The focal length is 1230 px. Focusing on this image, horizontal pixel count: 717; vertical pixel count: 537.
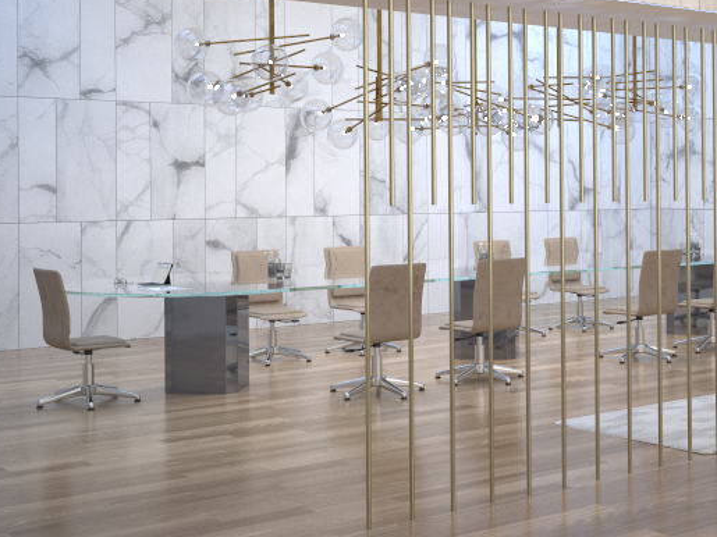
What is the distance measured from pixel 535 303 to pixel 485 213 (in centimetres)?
148

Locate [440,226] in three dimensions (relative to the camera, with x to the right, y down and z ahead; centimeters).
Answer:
(103, -53, 1548)

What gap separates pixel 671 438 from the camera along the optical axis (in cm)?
744

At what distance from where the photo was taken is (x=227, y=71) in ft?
45.3

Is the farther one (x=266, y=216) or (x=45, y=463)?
(x=266, y=216)

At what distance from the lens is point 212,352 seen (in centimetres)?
966

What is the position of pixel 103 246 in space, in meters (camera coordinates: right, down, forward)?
(-2.61, -0.24, 13.14)

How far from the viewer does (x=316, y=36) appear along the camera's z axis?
14381 mm

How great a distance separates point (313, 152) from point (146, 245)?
7.50ft

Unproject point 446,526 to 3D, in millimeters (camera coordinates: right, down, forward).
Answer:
(405, 1176, 5721)

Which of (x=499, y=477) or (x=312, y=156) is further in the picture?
(x=312, y=156)

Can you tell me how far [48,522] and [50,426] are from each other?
252cm

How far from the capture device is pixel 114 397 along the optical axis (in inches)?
380

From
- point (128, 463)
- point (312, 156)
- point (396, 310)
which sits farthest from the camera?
point (312, 156)

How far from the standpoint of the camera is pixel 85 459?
7.42 m

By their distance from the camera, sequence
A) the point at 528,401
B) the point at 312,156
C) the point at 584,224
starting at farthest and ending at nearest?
the point at 584,224 > the point at 312,156 > the point at 528,401

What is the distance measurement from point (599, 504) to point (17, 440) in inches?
152

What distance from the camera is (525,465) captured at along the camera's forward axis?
22.7 feet

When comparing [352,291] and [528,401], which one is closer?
[528,401]

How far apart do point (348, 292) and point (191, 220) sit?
239 centimetres

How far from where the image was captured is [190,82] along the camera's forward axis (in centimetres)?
973

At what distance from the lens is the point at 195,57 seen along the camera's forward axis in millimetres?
10055

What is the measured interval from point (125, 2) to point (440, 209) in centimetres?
466
